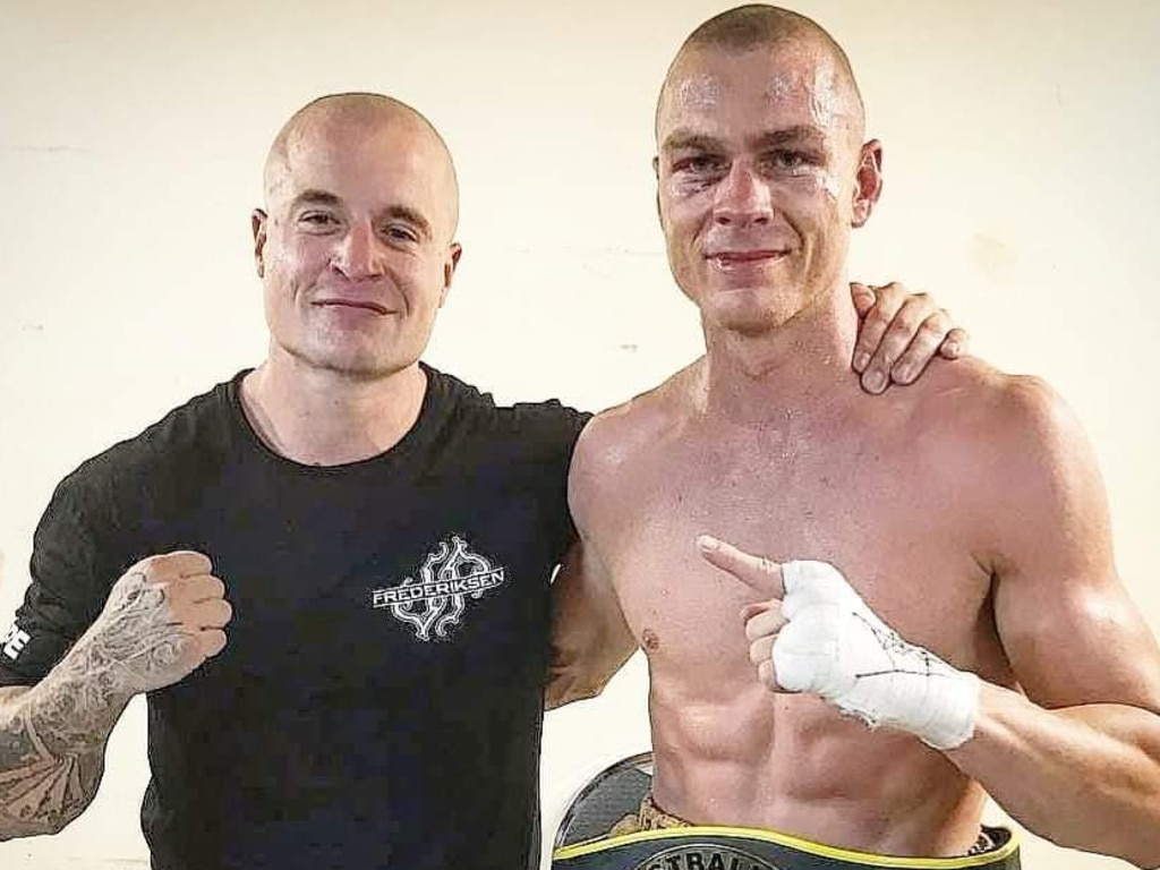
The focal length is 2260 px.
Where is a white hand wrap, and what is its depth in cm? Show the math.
Location: (866, 662)
Opposite edges: (782, 600), (970, 735)
Apparent size = √((970 − 782)² + (735 − 600)²) = 231 px
Physical size ≈ 17.0 cm
Depth = focal length × physical size / apparent size = 2260 × 17.0 / 231 = 166.3 cm
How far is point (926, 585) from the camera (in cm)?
188.5
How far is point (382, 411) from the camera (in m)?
2.130
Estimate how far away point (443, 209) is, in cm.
213.2
